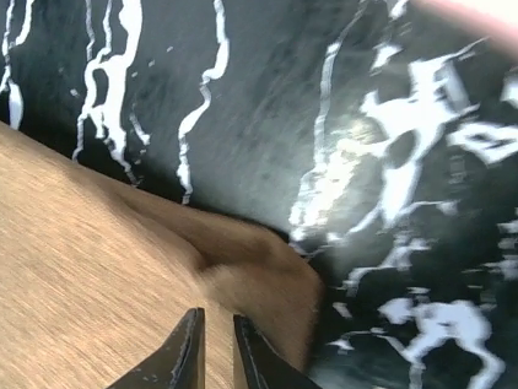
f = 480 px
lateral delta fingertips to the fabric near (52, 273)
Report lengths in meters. left by 0.069 m
